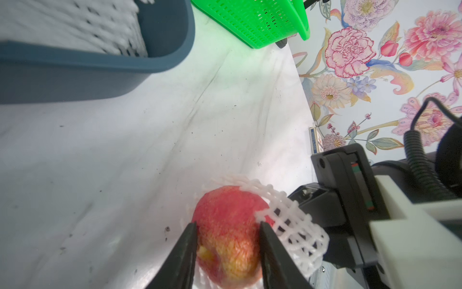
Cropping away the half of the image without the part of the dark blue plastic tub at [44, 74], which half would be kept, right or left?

Left

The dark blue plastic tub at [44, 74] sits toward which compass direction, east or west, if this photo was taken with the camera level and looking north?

West

